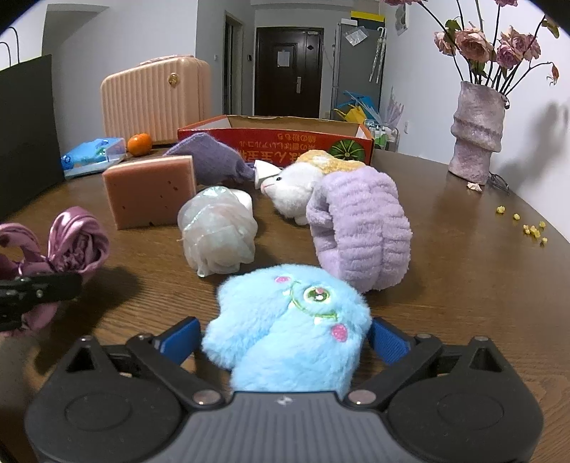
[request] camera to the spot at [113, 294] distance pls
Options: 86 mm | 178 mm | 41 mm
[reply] 178 mm
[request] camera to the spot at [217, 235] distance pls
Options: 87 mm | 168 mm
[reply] 168 mm
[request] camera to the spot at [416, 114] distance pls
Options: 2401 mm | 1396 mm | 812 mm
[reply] 1396 mm
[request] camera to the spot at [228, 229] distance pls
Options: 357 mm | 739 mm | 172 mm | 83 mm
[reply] 172 mm
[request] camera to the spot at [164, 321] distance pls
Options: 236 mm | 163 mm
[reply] 163 mm
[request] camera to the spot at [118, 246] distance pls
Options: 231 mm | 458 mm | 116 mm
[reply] 231 mm
